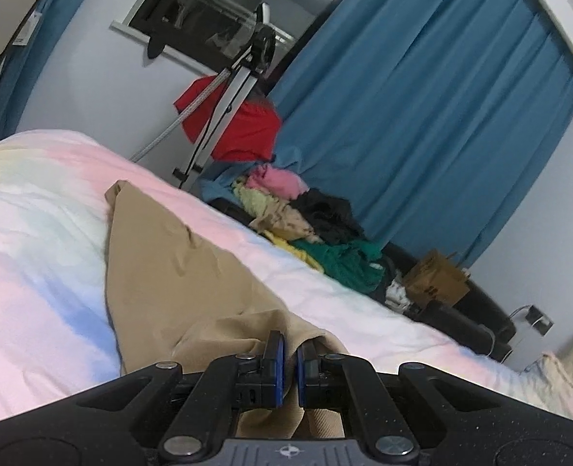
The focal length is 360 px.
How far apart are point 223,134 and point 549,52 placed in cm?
203.7

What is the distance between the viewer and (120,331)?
0.28 metres

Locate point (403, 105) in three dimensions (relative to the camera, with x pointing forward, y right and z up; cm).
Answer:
(166.7, 58.0, 64.2)

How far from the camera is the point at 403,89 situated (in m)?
1.64

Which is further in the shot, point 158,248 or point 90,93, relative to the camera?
point 90,93

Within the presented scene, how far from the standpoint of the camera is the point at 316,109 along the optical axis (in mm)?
1568

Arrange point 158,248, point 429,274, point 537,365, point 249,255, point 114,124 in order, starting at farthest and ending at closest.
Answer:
point 429,274, point 114,124, point 537,365, point 249,255, point 158,248

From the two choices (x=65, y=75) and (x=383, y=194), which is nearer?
(x=65, y=75)

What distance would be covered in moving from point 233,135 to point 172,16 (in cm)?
80.0

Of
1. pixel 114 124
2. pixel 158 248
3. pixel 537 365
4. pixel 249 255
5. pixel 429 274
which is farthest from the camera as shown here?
pixel 429 274

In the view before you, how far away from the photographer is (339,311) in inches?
25.41

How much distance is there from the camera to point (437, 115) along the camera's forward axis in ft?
5.55

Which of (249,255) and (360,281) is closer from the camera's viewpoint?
(249,255)

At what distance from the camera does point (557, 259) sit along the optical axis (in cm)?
158.6

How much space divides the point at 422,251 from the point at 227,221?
64.25 inches

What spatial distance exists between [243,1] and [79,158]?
145.2 centimetres

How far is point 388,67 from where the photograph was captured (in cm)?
152.6

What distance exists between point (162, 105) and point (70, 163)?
1188mm

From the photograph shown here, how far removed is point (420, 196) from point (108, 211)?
5.589 ft

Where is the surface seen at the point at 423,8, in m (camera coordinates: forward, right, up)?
(1.421, 0.656, 1.106)

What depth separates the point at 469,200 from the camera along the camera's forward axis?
1934mm

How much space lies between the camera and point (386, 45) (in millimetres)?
1506

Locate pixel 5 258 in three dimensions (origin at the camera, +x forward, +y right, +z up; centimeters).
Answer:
(25.5, -25.6, -1.9)
